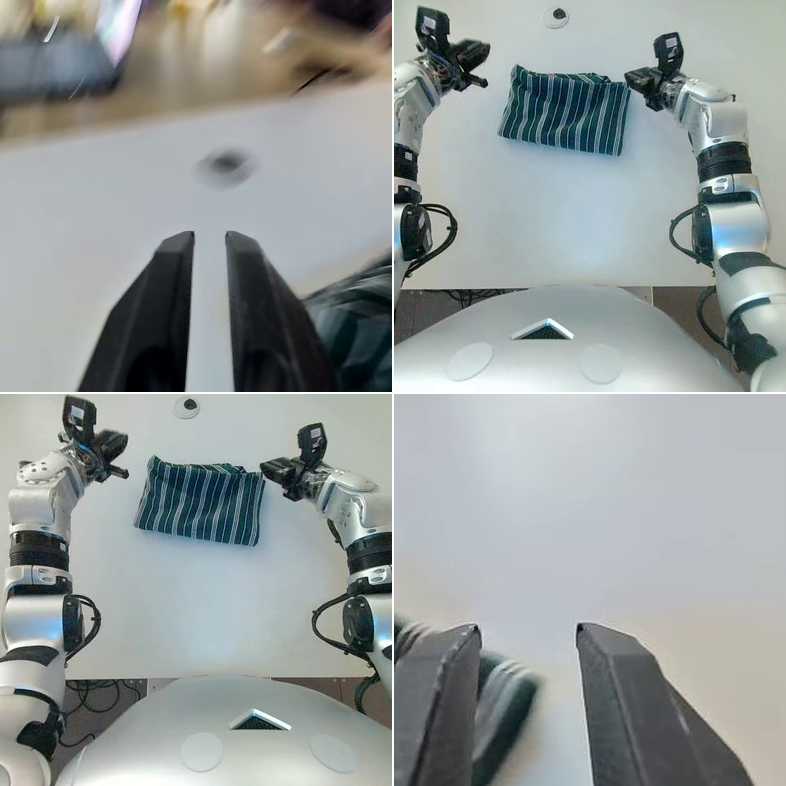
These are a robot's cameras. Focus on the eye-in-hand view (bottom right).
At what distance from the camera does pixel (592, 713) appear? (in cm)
About 7.9 cm.
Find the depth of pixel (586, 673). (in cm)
8.8 cm.
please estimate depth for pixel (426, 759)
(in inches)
The camera is 2.1 in from pixel (426, 759).
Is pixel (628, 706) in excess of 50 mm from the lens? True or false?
True.
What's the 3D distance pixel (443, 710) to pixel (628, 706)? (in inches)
Straight line: 1.1 in.
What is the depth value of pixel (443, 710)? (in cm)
6.2 cm, roughly.
